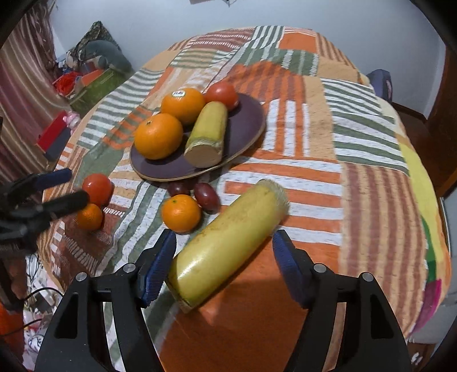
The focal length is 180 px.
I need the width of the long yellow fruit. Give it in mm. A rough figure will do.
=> 37
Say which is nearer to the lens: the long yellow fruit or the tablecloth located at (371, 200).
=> long yellow fruit
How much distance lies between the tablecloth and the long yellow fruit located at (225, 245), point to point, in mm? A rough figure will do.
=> 146
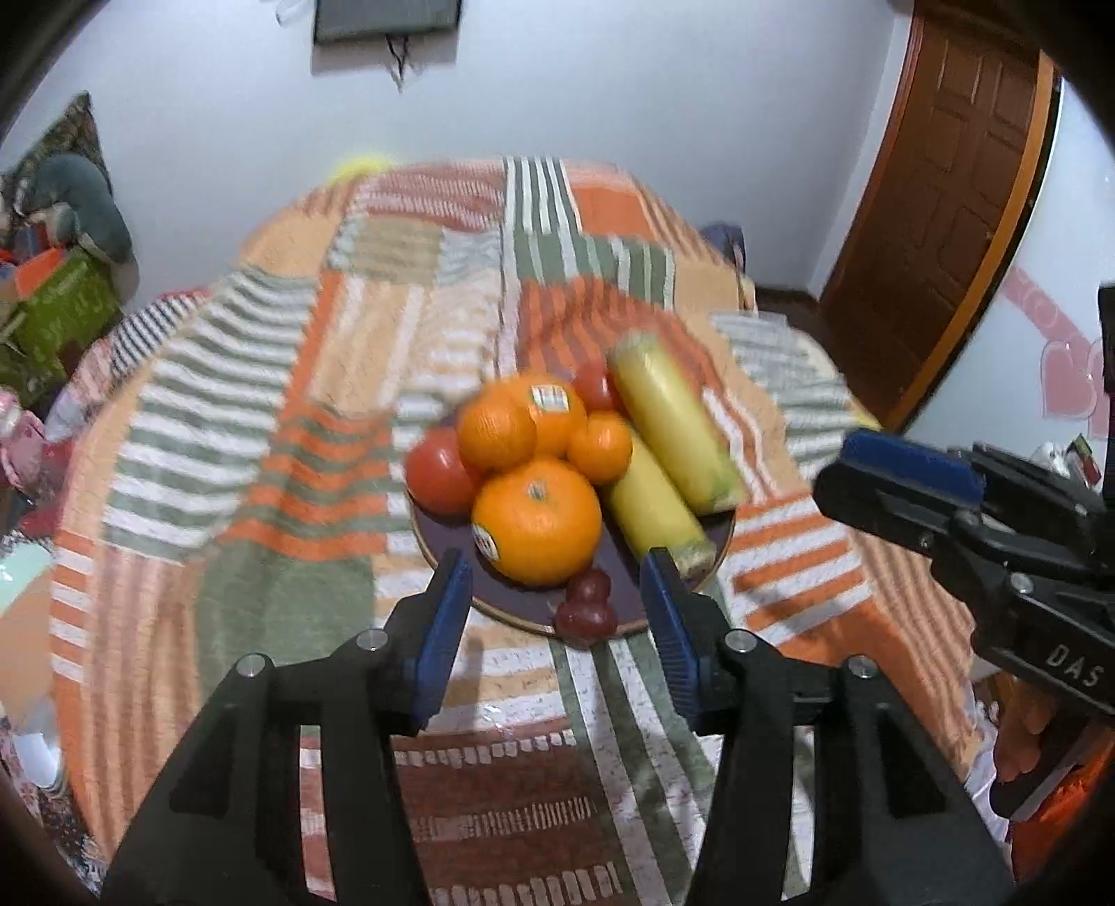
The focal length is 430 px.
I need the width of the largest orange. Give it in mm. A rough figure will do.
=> 61
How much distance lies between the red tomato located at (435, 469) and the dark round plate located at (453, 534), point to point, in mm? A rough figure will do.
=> 36
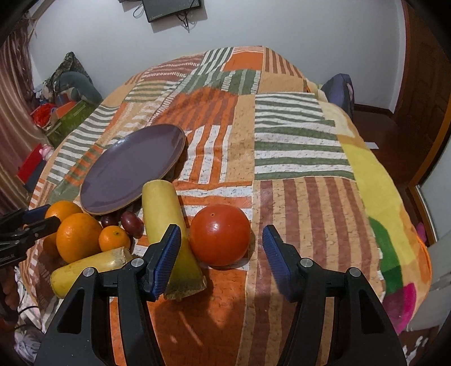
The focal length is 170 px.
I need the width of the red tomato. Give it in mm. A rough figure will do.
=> 46
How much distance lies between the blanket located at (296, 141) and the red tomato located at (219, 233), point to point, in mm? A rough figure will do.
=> 165
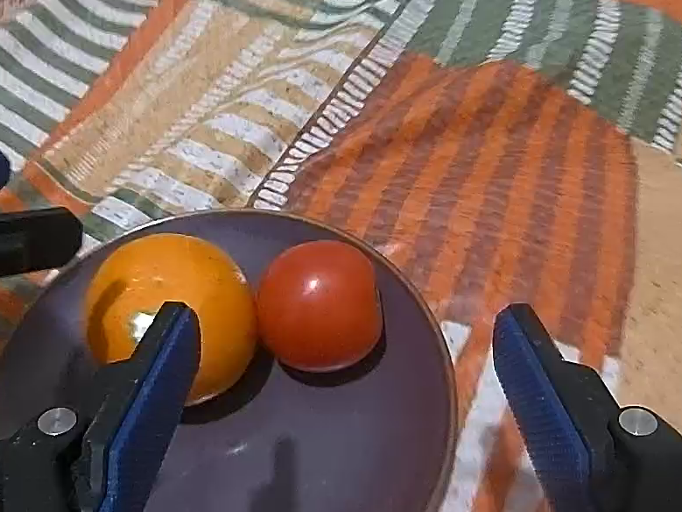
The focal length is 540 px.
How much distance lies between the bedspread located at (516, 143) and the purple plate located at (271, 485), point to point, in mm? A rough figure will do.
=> 218
